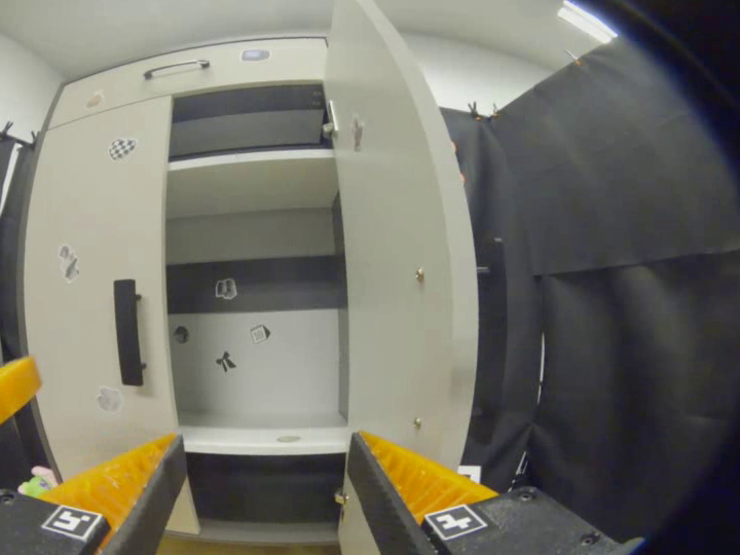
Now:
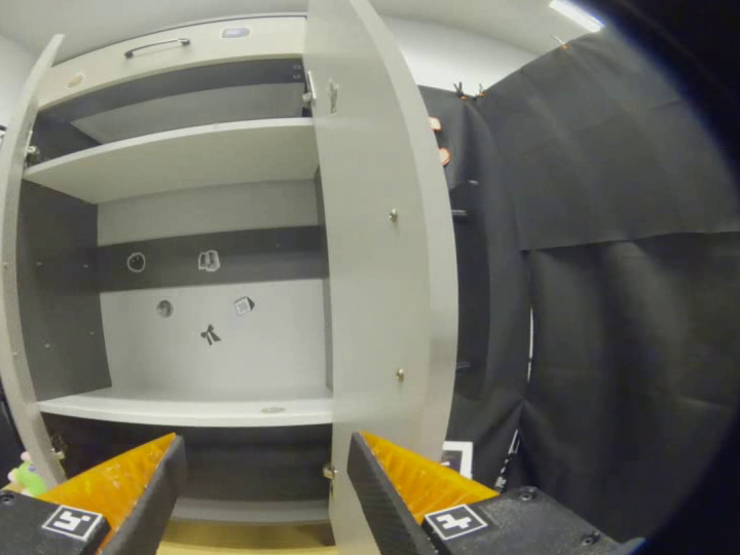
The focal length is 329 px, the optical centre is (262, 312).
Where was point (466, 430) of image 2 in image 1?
[477, 455]
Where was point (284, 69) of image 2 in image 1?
[303, 95]
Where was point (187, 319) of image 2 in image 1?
[203, 345]
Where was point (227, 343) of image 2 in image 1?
[243, 370]
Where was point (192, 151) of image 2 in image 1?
[212, 180]
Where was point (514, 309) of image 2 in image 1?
[526, 334]
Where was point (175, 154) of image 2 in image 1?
[195, 183]
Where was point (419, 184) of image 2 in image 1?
[453, 253]
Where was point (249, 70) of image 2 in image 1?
[269, 96]
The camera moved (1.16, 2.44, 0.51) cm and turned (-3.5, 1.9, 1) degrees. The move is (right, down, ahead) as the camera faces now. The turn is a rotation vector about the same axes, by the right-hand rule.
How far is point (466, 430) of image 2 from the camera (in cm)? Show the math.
In image 1: (477, 455)
Lens distortion: too large to triangulate
Depth by eye ≈ 86.5 cm
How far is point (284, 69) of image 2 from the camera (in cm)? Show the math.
In image 1: (303, 95)
Lens distortion: too large to triangulate
Depth by eye ≈ 39.6 cm
